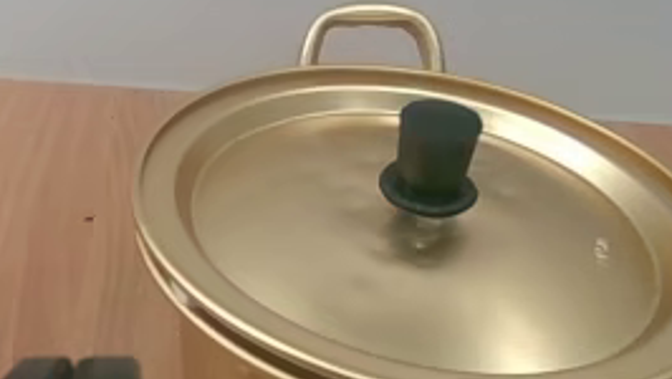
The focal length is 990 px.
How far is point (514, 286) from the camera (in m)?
0.260
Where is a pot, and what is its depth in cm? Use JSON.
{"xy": [440, 354], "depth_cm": 23.9}
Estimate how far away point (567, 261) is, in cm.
27.0
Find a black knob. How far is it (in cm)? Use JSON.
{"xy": [430, 155], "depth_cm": 27.3}
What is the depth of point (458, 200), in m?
0.278
